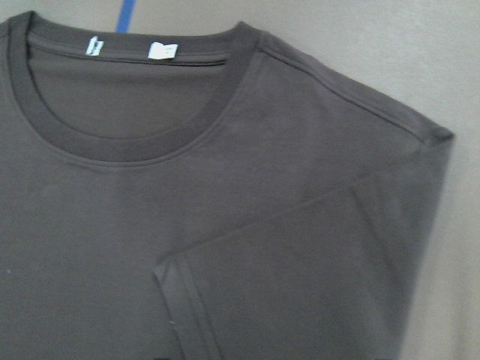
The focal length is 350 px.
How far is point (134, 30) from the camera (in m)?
0.26
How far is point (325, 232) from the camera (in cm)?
21.9
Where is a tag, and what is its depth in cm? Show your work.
Location: (159, 52)
Edge pixels: (149, 49), (175, 52)
Size in pixels = sqrt((175 - 149)^2 + (52 - 49)^2) = 26 px
True size ≈ 2.0 cm
Depth = focal length * true size / size in pixels = 350 * 2.0 / 26 = 26.9 cm
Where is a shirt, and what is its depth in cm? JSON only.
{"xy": [215, 198], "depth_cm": 23.3}
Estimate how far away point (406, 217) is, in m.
0.21
